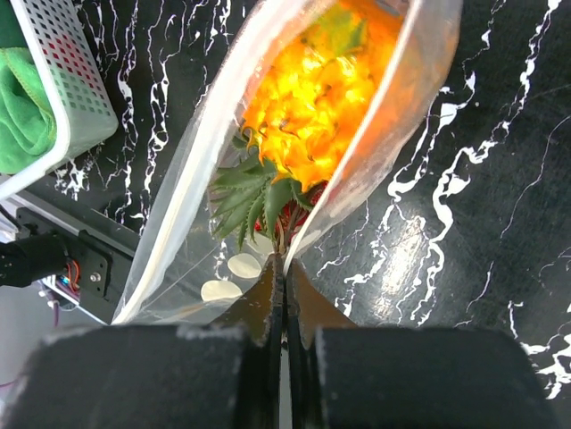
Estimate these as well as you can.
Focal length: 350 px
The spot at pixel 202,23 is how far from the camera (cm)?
Around 36.9 cm
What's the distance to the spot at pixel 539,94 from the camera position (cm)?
Around 27.0 cm
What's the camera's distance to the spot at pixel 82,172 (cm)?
Around 48.4 cm
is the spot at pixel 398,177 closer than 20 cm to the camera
No
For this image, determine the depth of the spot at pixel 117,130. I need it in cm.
Around 44.4 cm
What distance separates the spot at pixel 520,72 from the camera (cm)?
Around 27.2 cm
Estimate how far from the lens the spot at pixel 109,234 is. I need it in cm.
Around 49.1 cm
